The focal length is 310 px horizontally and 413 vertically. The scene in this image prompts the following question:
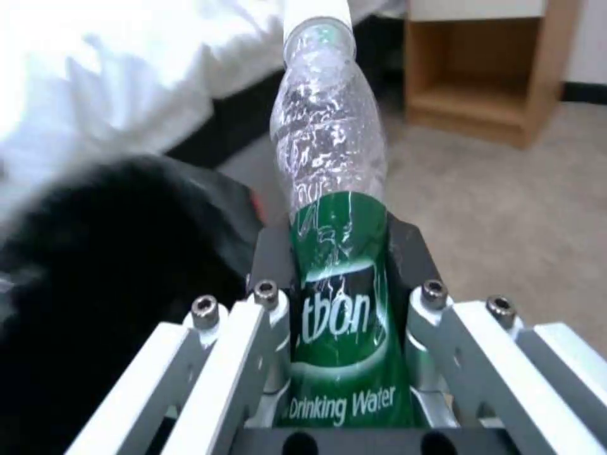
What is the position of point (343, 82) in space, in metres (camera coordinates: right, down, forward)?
(0.016, -0.045, 0.127)

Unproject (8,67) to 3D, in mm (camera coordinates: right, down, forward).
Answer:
(-441, -180, 457)

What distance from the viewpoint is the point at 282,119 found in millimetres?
126

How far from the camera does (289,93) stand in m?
0.128

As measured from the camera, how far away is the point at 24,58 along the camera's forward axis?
464mm

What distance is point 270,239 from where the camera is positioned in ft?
0.364

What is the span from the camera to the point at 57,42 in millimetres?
487

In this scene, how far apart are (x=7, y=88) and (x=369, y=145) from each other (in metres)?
0.603

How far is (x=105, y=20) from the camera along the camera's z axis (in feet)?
1.764

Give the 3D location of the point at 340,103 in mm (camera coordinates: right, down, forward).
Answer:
(14, -37, 122)

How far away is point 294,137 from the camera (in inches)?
4.71

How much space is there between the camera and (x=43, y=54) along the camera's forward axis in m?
0.477

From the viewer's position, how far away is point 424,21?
46.22 inches

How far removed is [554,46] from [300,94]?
1245 mm
